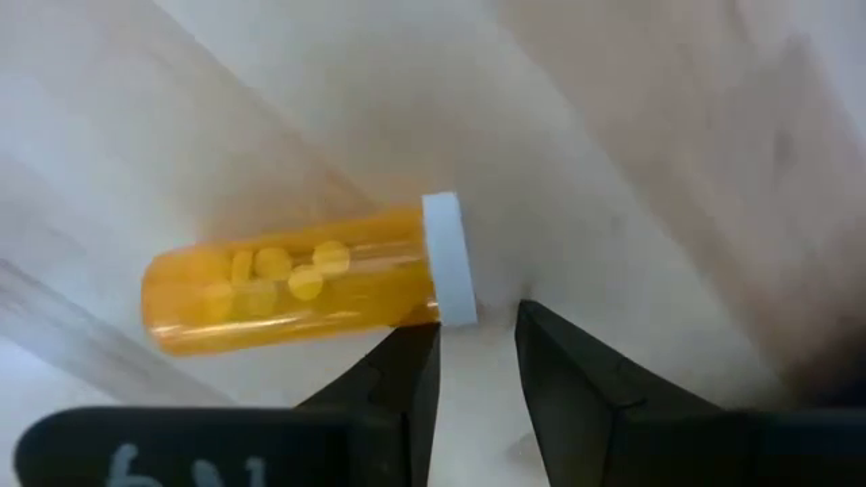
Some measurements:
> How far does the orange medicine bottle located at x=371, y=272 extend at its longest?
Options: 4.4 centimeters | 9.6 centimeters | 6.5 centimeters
6.5 centimeters
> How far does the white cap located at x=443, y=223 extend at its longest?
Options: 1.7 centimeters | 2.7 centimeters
2.7 centimeters
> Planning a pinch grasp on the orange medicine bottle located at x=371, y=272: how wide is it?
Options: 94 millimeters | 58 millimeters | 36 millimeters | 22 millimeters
22 millimeters
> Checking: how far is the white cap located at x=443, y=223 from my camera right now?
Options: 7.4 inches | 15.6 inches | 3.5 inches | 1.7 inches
3.5 inches
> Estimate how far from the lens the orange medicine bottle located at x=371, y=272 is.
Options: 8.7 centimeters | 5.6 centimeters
8.7 centimeters
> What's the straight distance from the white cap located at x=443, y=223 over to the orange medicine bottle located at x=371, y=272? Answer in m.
0.017 meters.
